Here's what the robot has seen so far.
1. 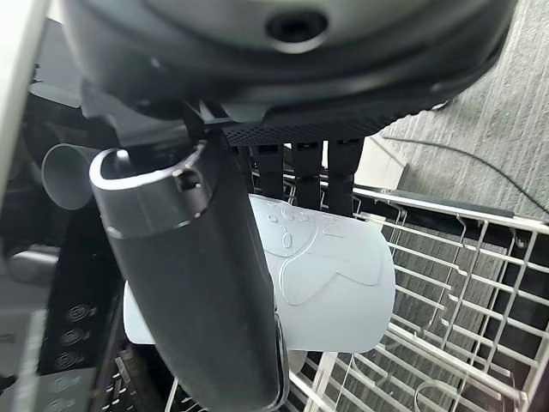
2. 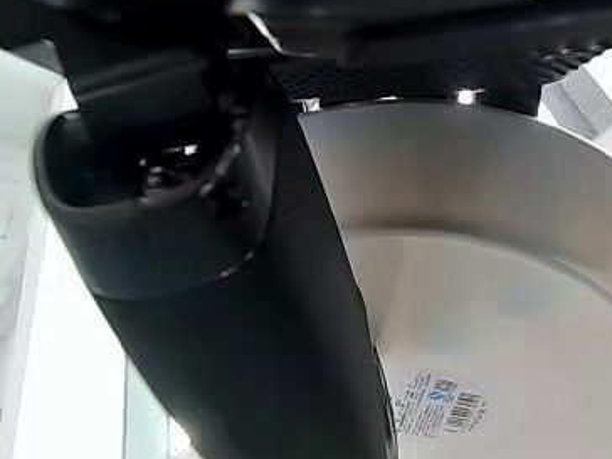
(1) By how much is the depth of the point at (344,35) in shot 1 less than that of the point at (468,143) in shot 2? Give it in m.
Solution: 0.089 m
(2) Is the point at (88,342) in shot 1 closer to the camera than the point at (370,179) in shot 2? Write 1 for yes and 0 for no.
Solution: 0
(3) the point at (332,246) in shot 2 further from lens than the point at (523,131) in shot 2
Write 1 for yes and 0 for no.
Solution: 0
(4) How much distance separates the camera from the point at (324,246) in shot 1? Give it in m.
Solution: 0.119 m
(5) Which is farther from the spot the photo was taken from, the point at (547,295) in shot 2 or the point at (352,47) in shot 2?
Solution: the point at (547,295) in shot 2
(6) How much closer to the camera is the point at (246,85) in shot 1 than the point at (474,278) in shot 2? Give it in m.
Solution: 0.086 m
